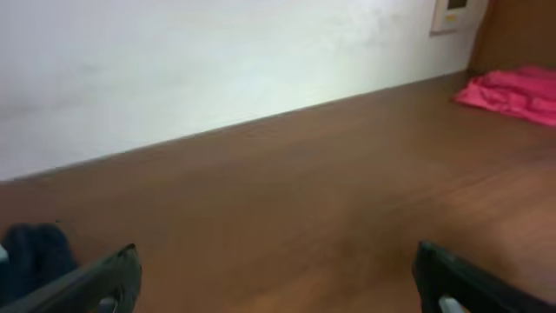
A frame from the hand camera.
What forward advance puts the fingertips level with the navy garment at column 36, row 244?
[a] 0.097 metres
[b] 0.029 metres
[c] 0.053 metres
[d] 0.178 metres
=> d
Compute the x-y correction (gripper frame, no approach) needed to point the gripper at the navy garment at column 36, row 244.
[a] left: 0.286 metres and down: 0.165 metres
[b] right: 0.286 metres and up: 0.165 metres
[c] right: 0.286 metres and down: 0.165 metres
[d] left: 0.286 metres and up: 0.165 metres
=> a
